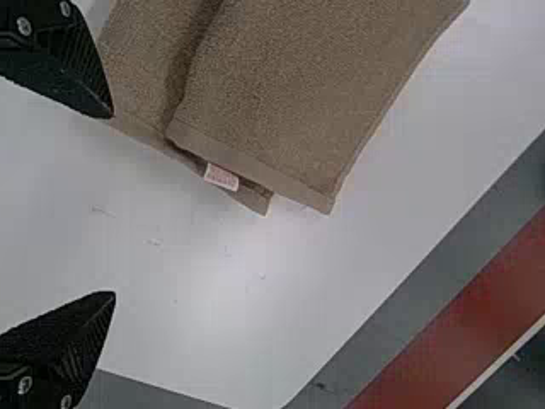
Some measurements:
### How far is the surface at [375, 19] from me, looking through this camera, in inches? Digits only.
10.8

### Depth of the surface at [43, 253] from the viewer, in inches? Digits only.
10.7

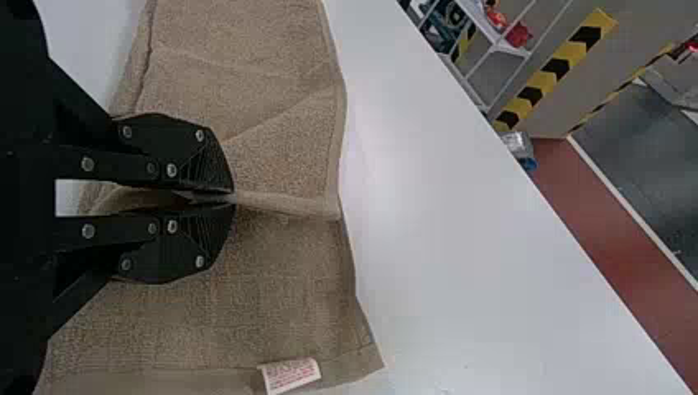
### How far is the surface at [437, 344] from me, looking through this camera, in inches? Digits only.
10.0

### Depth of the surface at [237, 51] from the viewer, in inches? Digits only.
13.3

